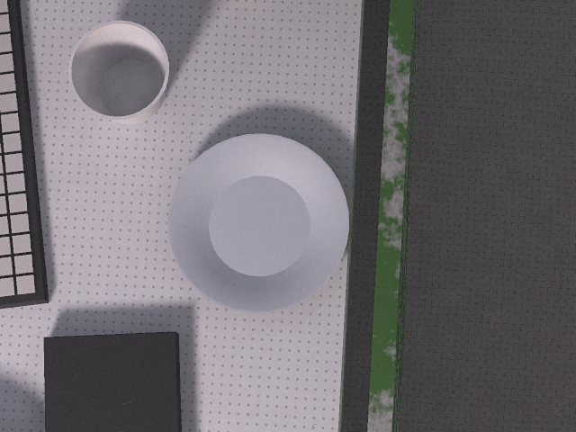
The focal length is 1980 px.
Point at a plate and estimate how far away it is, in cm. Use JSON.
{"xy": [258, 223], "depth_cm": 181.4}
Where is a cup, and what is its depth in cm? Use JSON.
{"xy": [120, 72], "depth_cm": 184.4}
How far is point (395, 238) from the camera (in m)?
1.66
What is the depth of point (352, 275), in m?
2.50
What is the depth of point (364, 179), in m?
2.52
